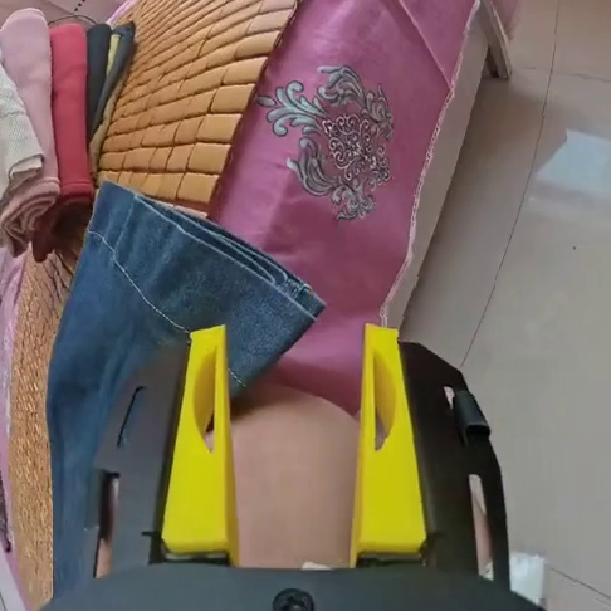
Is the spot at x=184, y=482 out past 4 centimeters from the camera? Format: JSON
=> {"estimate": true}
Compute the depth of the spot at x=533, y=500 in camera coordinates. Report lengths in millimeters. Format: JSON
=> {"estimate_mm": 460}
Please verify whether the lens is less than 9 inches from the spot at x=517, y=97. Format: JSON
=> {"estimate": false}
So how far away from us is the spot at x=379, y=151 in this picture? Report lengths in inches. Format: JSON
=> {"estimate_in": 12.1}
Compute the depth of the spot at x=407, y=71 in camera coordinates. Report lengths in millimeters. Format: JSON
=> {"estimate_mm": 294}
